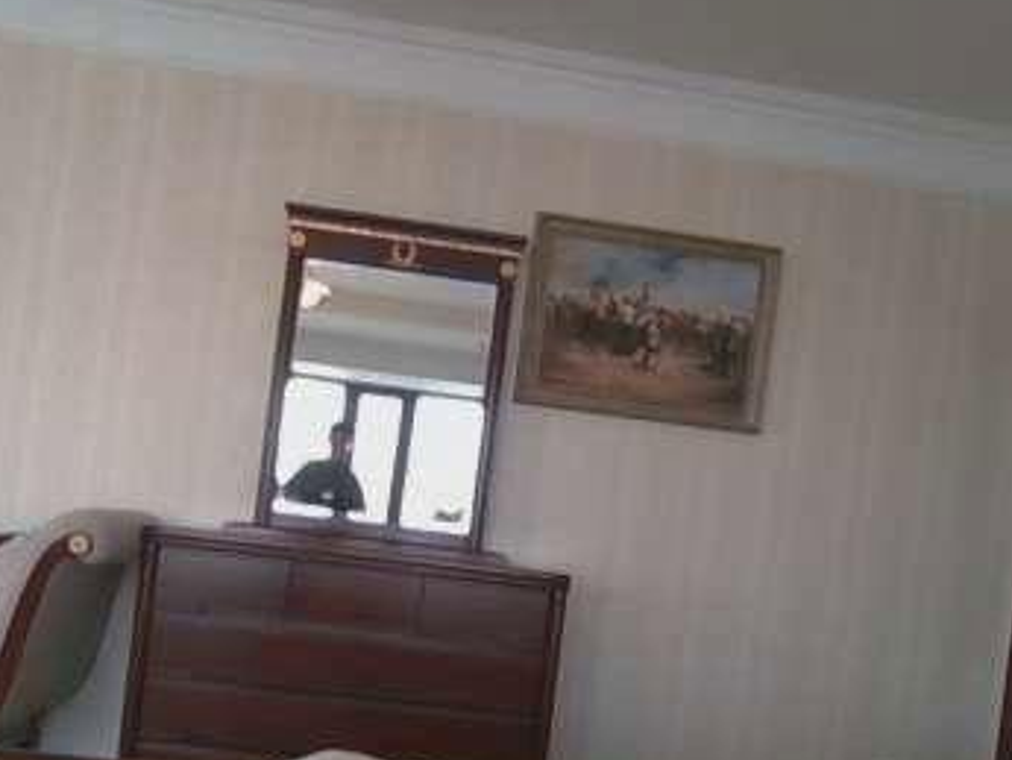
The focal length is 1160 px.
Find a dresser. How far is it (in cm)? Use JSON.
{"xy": [286, 647], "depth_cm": 311.7}
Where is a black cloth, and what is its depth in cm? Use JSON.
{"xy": [324, 485], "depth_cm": 357.4}
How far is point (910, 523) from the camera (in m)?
3.826
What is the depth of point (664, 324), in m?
3.713
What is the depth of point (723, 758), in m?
3.756
